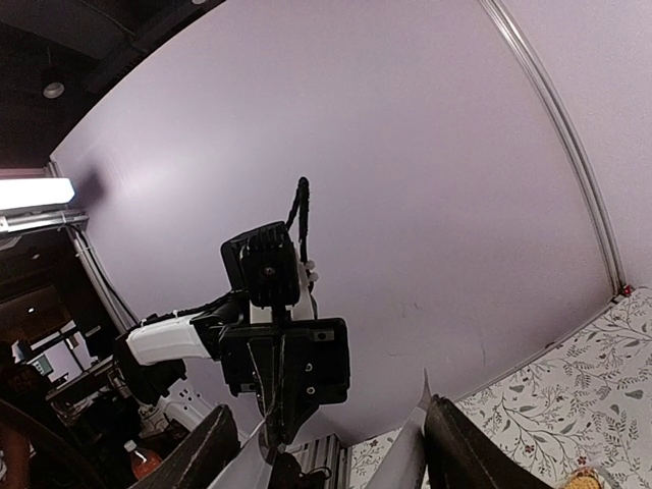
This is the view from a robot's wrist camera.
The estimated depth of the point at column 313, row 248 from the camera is 0.645 m.
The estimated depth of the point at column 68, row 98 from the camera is 2.047 m.
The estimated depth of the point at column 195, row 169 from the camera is 0.641 m.
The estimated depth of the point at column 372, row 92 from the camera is 0.588 m.
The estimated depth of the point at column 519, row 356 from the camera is 0.643 m.
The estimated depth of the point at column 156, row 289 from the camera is 0.692 m.
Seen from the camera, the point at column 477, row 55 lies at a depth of 0.556 m.
